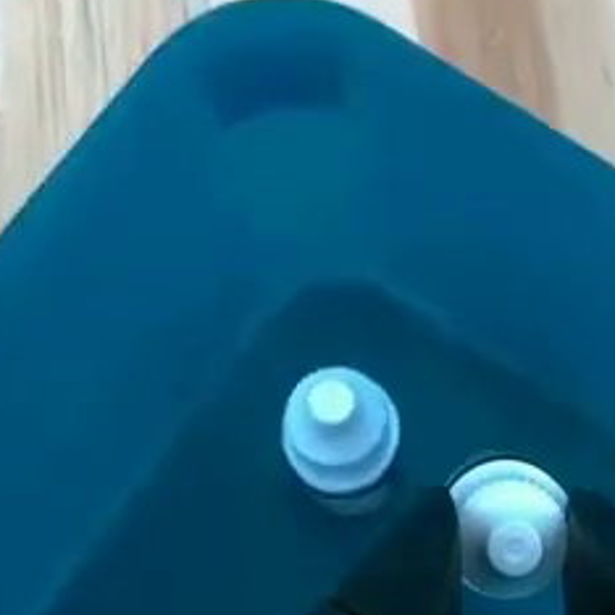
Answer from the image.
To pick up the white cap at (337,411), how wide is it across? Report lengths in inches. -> approx. 0.7 in
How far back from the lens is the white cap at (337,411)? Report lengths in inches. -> approx. 4.5 in
